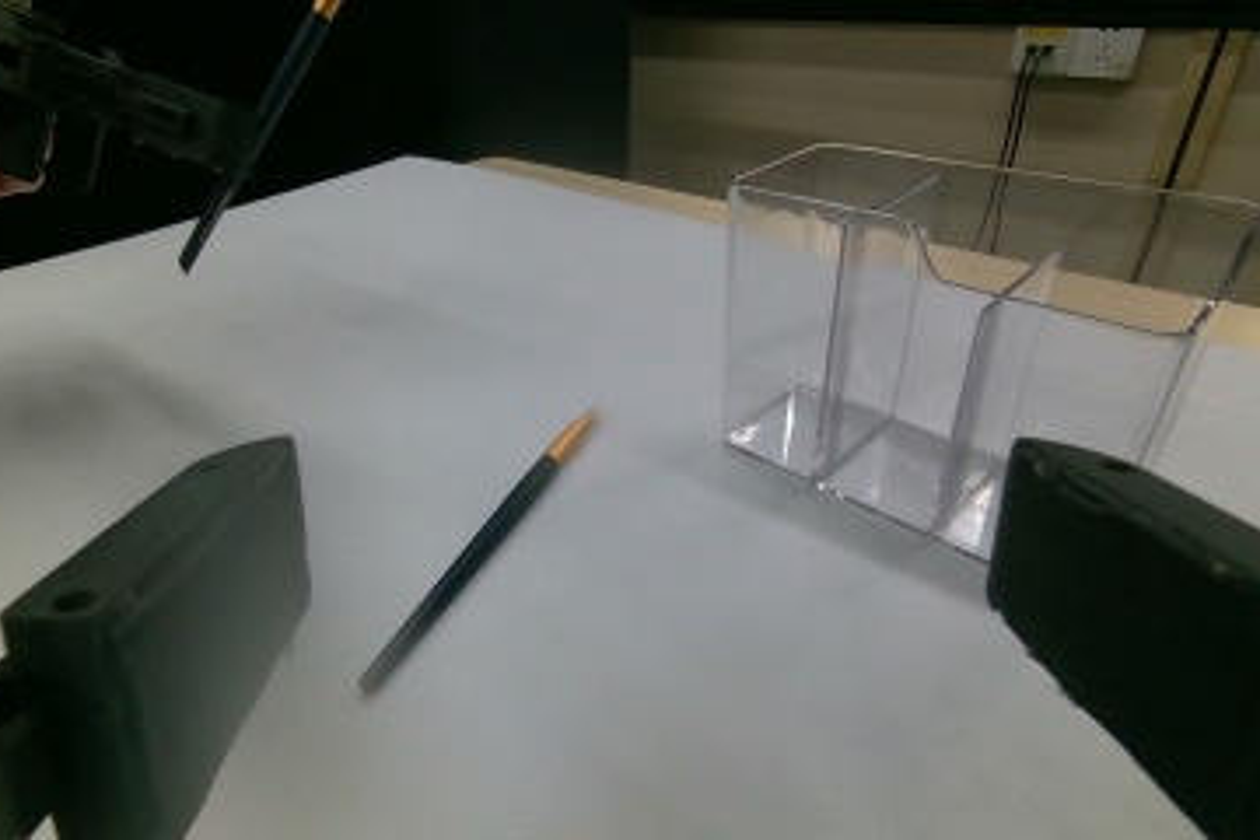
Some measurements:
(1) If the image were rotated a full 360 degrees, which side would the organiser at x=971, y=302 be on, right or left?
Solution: right
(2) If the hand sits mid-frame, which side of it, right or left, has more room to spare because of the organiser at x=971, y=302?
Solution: left
